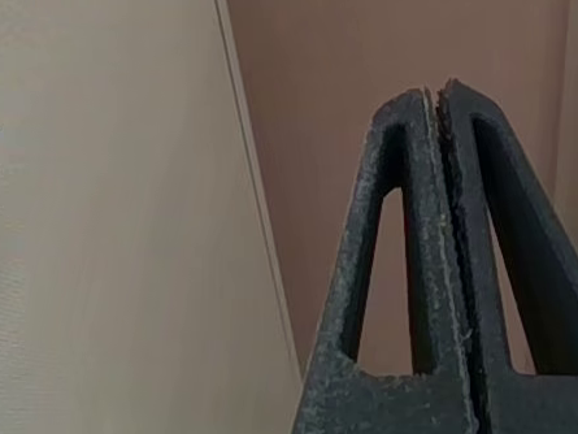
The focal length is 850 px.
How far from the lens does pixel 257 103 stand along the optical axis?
27.78 inches

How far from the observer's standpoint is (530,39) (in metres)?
0.63

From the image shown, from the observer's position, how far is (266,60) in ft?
2.22

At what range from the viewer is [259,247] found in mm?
709

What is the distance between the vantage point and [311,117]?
707 millimetres

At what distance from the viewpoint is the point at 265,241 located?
75.7 cm
